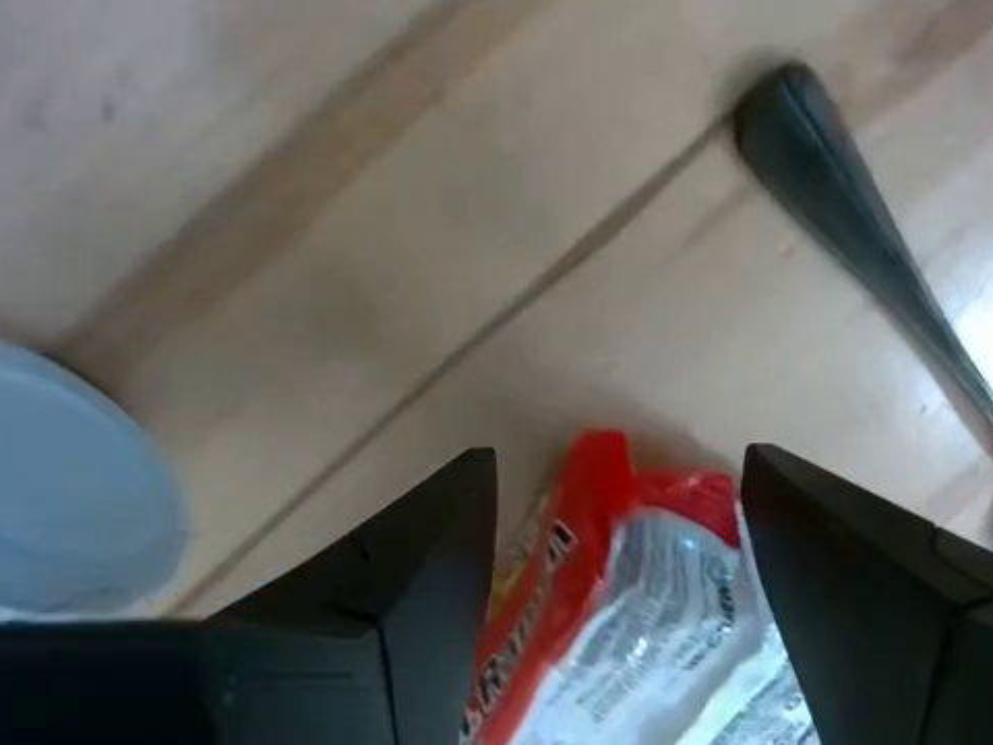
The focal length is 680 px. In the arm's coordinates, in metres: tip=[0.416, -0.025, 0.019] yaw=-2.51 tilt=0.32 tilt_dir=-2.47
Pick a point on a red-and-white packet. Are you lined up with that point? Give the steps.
Red-and-white packet: at (627, 609)
Spot straight below the gripper: (604, 446)
Offset right in the picture ≈ -0.003 m
Offset up in the picture ≈ -0.020 m
Picture right, in the arm's axes = (cos(yaw), sin(yaw)) = (cos(-2.51), sin(-2.51)) = (-0.807, -0.590)
Picture up, in the arm's axes = (-sin(yaw), cos(yaw)) = (0.590, -0.807)
Move = offset right × picture right + offset up × picture up = -0.003 × (-0.807, -0.590) + (-0.020) × (0.590, -0.807) = (-0.009, 0.018) m
New position = tip + move = (0.416, -0.025) + (-0.009, 0.018) = (0.407, -0.007) m
Length of the move = √((-0.009)² + 0.018²) = 0.02012 m
Lined up (within 0.02 m)? 0.02012 ≥ 0.02, so no
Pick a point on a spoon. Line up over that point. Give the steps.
Spoon: at (907, 311)
Spot straight below the gripper: (604, 446)
Offset right in the picture ≈ 0.075 m
Offset up in the picture ≈ 0.016 m
Picture right, in the arm's axes = (cos(yaw), sin(yaw)) = (cos(-2.51), sin(-2.51)) = (-0.807, -0.590)
Picture up, in the arm's axes = (-sin(yaw), cos(yaw)) = (0.590, -0.807)
Move = offset right × picture right + offset up × picture up = 0.075 × (-0.807, -0.590) + 0.016 × (0.590, -0.807) = (-0.051, -0.057) m
New position = tip + move = (0.416, -0.025) + (-0.051, -0.057) = (0.365, -0.082) m
Length of the move = √((-0.051)² + (-0.057)²) = 0.076 m
Lined up before moving (within 0.02 m)? 0.076 ≥ 0.02, so no
